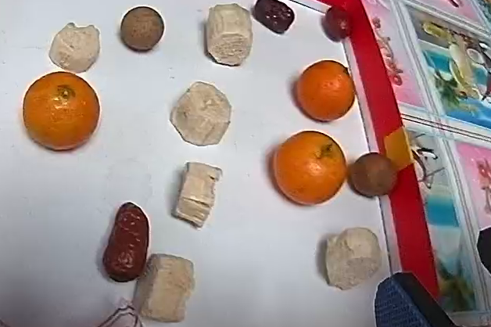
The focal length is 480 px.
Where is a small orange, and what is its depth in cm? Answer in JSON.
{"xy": [59, 104], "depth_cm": 19.0}
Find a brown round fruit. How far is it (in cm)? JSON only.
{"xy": [371, 174], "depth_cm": 24.1}
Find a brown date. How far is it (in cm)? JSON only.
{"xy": [124, 260], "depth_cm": 18.0}
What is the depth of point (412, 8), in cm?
40.3
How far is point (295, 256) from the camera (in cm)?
21.7
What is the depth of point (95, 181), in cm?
20.7
